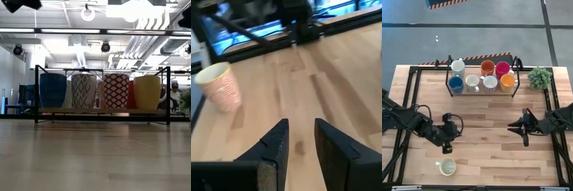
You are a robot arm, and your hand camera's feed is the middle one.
**Quick check: the cream mug at (219, 84) wider than 4 centimetres? Answer yes or no.**
yes

**How long is the cream mug at (219, 84), as best you can tell?**
about 12.7 centimetres

**Quick one: depth of the cream mug at (219, 84)?**
about 38.7 centimetres

